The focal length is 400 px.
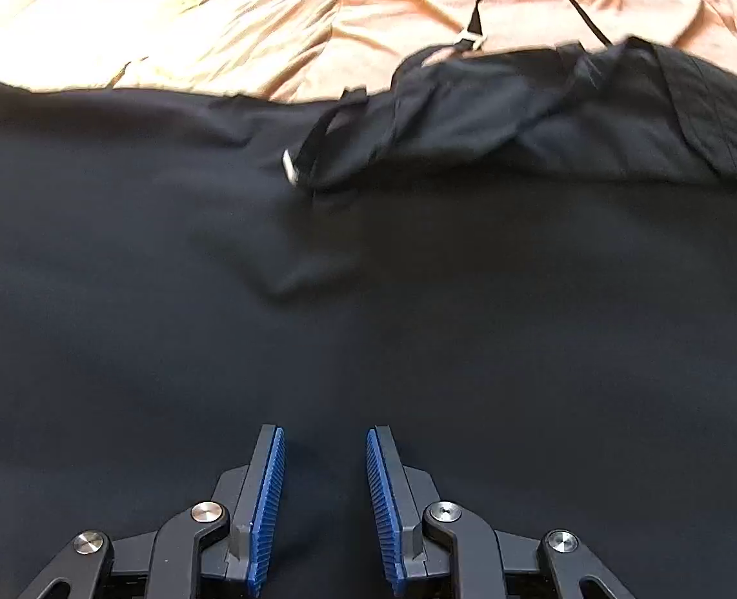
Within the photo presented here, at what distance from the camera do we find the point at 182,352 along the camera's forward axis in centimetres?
14.3

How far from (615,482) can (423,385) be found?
2.82 inches

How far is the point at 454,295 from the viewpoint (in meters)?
0.142

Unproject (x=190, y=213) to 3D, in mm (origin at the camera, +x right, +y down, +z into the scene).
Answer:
(-81, -42, 173)

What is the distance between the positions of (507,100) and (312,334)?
0.423 feet

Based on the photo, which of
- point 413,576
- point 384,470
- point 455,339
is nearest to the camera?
point 413,576

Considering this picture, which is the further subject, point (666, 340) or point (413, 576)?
point (666, 340)

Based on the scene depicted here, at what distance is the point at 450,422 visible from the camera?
12.1 centimetres

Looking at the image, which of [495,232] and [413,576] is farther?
[495,232]

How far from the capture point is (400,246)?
15.6cm

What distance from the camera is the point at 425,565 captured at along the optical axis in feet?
0.217

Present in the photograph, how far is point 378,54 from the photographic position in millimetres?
250

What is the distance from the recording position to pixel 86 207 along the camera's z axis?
0.542 ft

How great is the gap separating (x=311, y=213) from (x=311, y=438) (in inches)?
3.71

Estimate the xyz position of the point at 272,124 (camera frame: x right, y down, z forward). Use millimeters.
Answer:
(-50, -98, 206)

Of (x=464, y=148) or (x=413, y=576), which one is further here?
(x=464, y=148)

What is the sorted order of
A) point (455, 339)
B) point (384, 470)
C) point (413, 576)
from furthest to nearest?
point (455, 339)
point (384, 470)
point (413, 576)

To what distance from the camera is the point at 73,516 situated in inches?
4.18

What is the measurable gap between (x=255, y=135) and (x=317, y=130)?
2.17 inches

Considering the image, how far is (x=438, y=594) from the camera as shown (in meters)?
0.065

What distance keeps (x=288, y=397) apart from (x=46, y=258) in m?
0.139

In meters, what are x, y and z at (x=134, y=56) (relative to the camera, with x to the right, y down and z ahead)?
(-0.394, -0.449, 0.537)

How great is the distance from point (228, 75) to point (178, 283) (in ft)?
0.861
